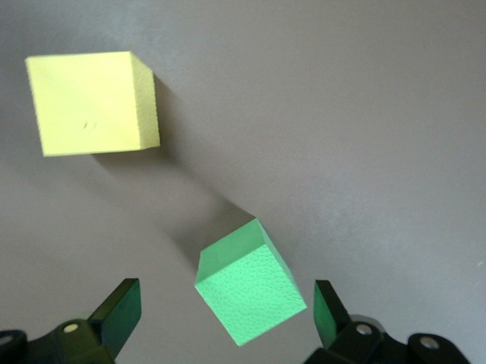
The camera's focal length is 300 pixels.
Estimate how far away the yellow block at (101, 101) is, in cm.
19.7
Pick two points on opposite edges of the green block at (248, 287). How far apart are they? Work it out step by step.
True size ≈ 8.2 cm
Endpoints: (219, 240), (272, 327)
Size in pixels = √((272 − 219)² + (327 − 240)²) = 102 px
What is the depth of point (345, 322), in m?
0.114
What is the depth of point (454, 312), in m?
0.298
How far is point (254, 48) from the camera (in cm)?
24.0
